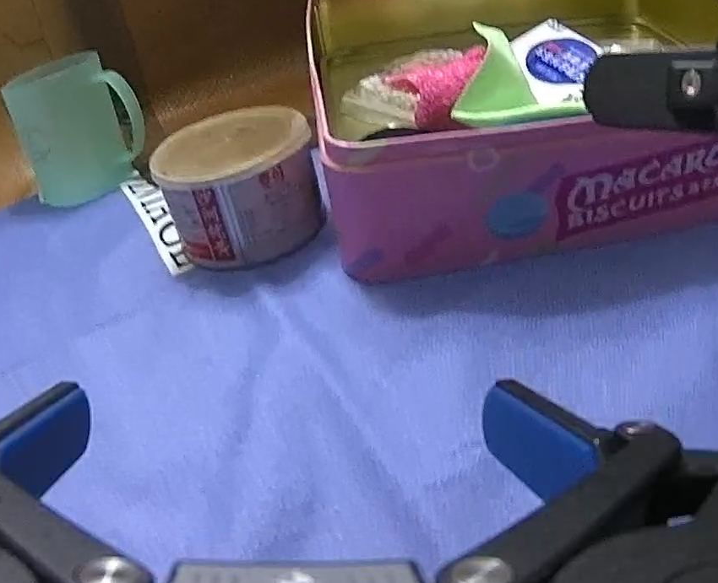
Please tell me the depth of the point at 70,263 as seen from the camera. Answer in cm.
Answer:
35.2 centimetres
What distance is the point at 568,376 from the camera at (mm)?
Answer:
229 millimetres
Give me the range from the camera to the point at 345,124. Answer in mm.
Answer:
410 millimetres
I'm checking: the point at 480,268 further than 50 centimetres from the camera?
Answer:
No
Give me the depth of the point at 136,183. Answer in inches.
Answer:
16.9 inches
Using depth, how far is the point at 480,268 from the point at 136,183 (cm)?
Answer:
26.8 centimetres
